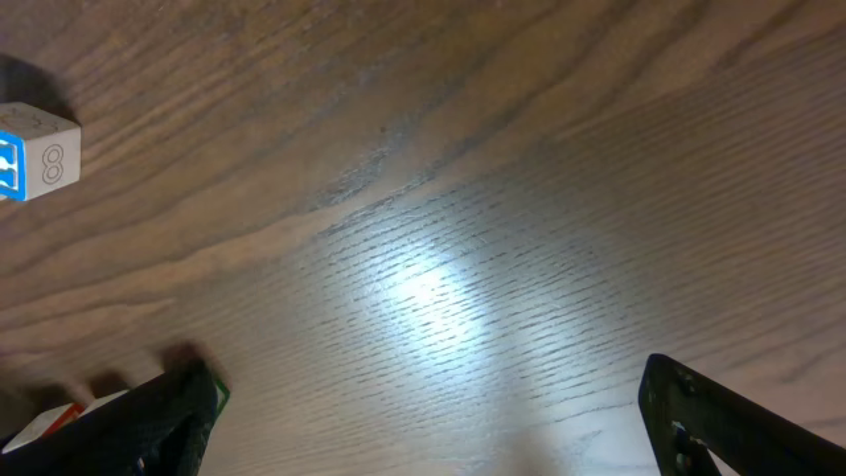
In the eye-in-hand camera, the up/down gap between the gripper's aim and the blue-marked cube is 3.5 centimetres up.
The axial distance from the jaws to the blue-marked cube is 10.7 centimetres.
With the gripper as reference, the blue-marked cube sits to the left.
